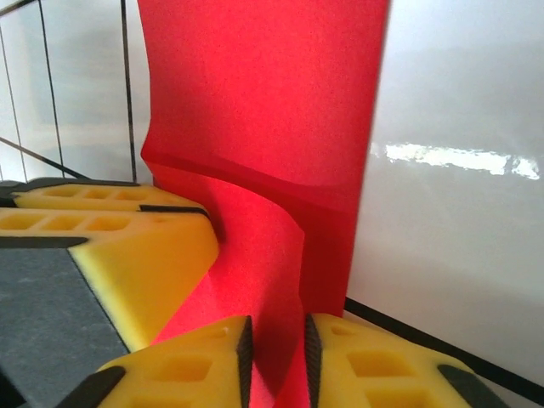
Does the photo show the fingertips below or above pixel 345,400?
The fingertips appear above pixel 345,400 in the photo.
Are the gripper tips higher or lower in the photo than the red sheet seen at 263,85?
The gripper tips are lower in the photo.
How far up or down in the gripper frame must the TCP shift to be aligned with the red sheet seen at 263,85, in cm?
You'd move 6.1 cm up.
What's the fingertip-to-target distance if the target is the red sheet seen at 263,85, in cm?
About 6.8 cm straight-line.
